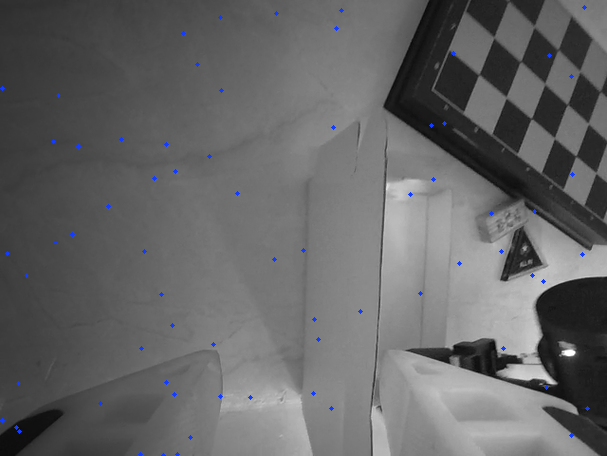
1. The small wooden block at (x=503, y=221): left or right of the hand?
right
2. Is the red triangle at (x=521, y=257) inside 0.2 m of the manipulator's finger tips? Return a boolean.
false
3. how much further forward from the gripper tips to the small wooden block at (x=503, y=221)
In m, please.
0.295 m
